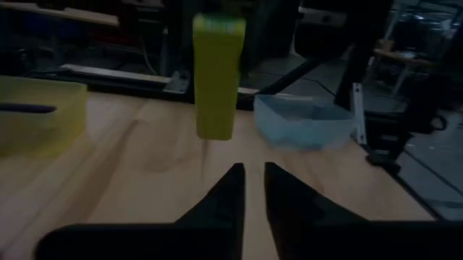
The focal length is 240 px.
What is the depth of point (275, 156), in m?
0.410
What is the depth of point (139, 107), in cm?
49.6
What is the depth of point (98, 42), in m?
3.378
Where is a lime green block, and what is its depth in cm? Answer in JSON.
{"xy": [219, 31], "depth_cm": 10.8}
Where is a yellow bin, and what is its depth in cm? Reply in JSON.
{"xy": [37, 134], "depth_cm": 29.7}
